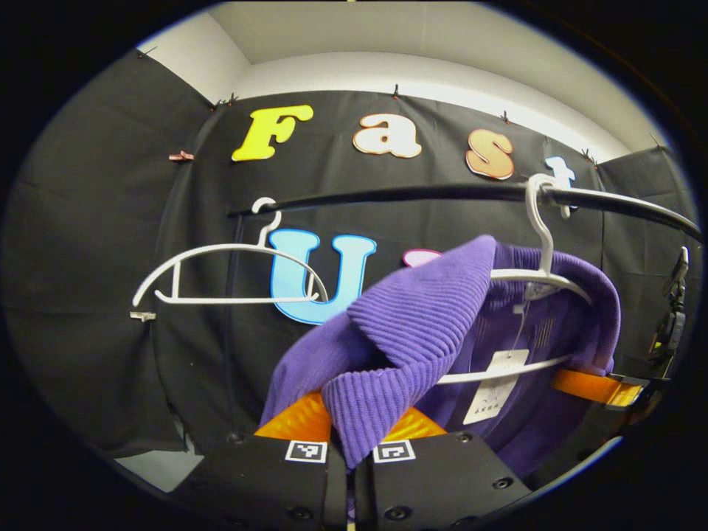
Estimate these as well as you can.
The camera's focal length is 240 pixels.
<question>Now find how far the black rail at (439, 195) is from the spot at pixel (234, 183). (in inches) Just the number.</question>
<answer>31.3</answer>
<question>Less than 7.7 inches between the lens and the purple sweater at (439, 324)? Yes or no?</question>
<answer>yes</answer>
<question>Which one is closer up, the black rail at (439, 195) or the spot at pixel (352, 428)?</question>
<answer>spot at pixel (352, 428)</answer>
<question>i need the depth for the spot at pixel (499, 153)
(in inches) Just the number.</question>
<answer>25.9</answer>
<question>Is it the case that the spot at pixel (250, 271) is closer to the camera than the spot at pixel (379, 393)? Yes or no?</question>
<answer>no</answer>
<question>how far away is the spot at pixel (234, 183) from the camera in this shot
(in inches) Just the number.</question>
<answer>29.1</answer>
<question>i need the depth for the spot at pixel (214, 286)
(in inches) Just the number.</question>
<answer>28.1</answer>
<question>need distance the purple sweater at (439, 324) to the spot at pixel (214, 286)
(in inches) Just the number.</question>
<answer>31.9</answer>
